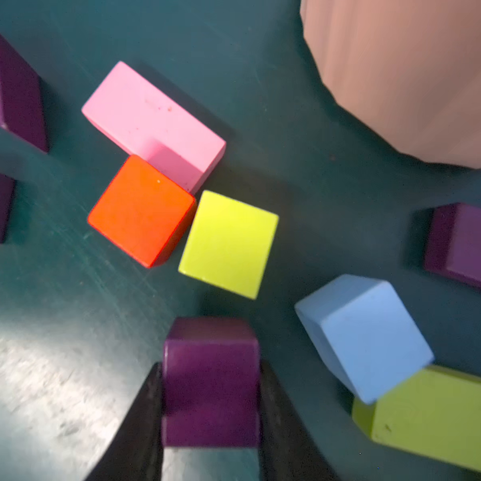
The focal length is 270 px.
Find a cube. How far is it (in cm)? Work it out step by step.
Position in the image: (210, 368)
Edge pixels: (163, 382), (258, 382)
Span in pixels = 258 - 163 = 95 px
True span ~ 2.9 cm
Distance = focal length * true span / span in pixels = 270 * 2.9 / 95 = 8.2 cm
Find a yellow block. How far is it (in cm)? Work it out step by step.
Position in the image: (226, 251)
Edge pixels: (216, 285), (243, 203)
Span in pixels = sqrt((243 - 216)**2 + (285 - 203)**2) = 86 px
True span ~ 2.9 cm
Distance = focal length * true span / span in pixels = 270 * 2.9 / 86 = 9.1 cm
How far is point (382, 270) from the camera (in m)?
0.125
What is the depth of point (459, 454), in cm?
10.3
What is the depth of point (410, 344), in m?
0.094
